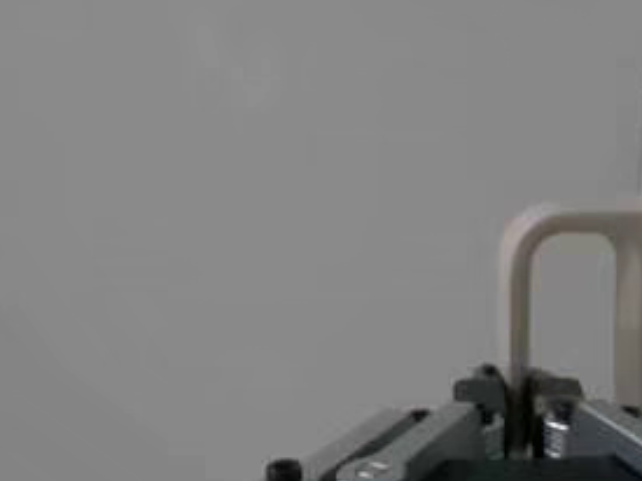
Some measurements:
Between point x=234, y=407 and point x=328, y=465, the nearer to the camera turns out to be point x=328, y=465.
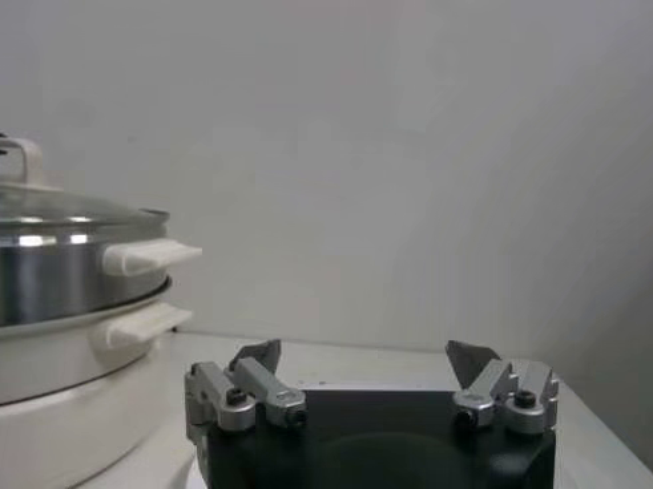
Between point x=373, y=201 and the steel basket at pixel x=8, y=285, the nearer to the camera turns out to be the steel basket at pixel x=8, y=285.
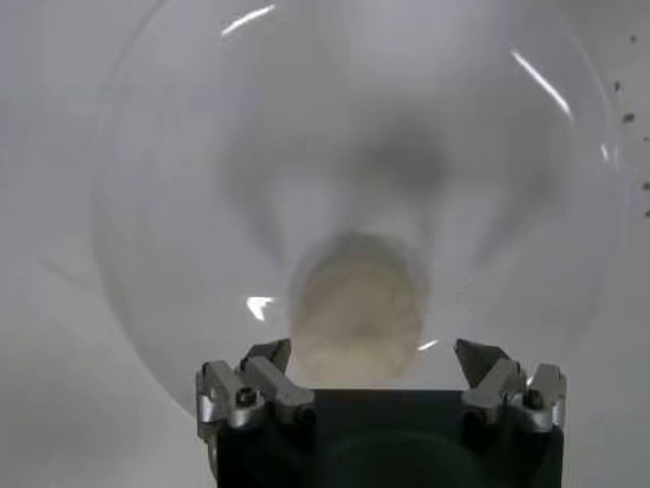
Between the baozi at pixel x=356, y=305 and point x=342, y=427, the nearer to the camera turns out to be point x=342, y=427.
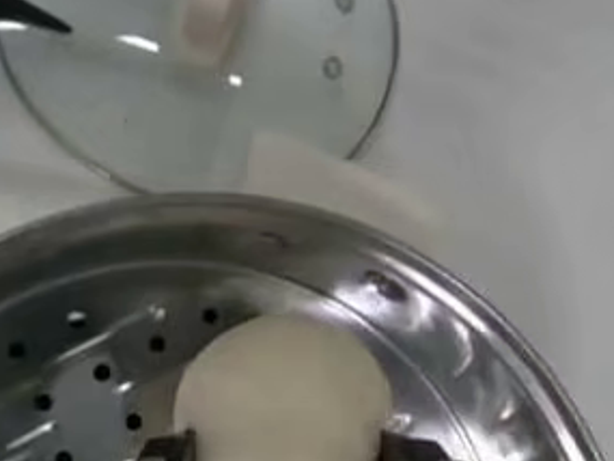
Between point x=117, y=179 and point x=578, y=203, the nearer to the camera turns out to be point x=117, y=179.
